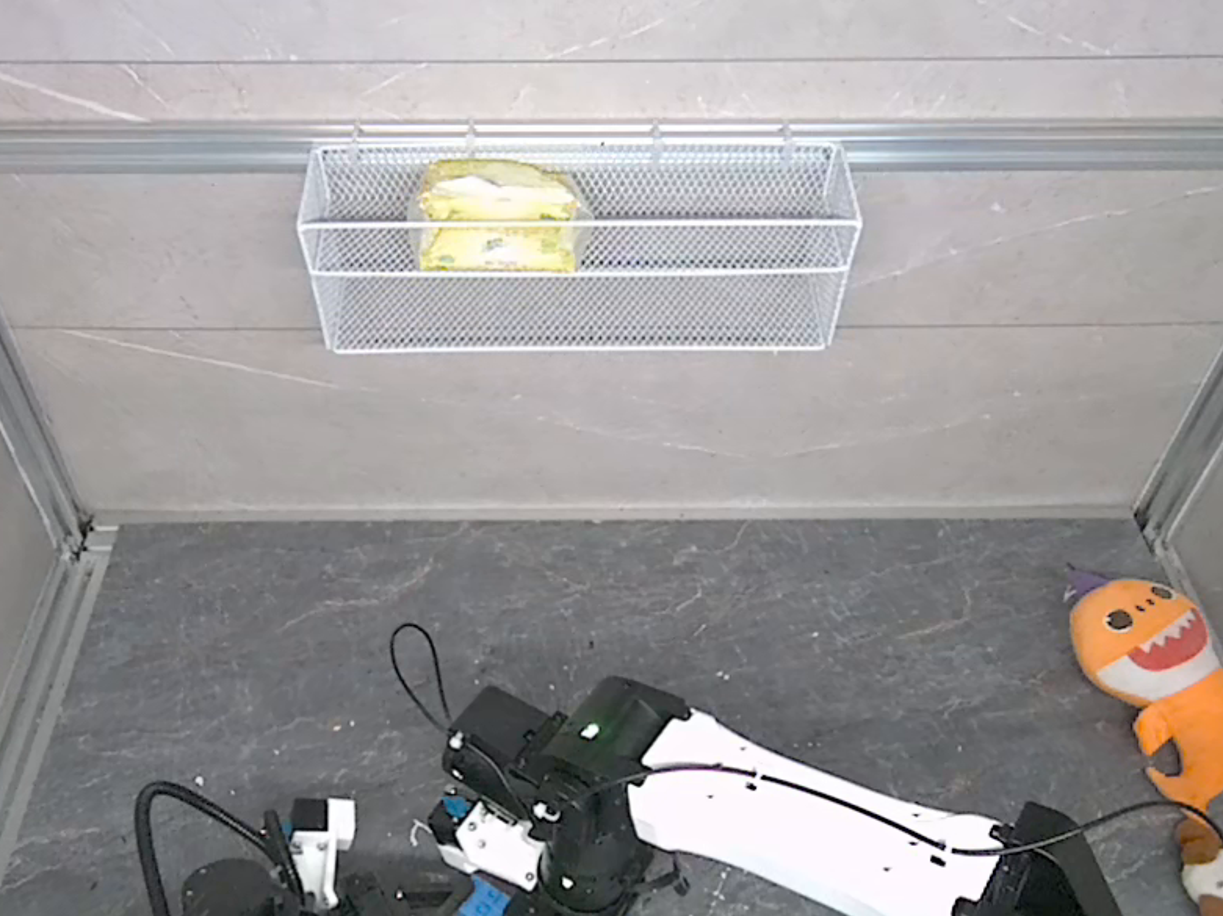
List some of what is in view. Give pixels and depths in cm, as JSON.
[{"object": "white wire mesh basket", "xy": [404, 248], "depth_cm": 90.7}, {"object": "yellow packet in basket", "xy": [453, 190], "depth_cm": 88.1}, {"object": "orange shark plush toy", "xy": [1148, 644], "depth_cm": 101.9}]
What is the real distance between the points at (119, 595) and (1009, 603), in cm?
91.1
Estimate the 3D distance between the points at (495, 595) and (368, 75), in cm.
49.3
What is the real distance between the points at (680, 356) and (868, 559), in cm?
30.0
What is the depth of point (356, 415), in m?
1.175
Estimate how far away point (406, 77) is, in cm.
90.6
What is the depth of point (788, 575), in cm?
118.6
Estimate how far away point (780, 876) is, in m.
0.575
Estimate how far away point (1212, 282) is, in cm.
105.4
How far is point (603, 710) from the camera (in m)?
0.629
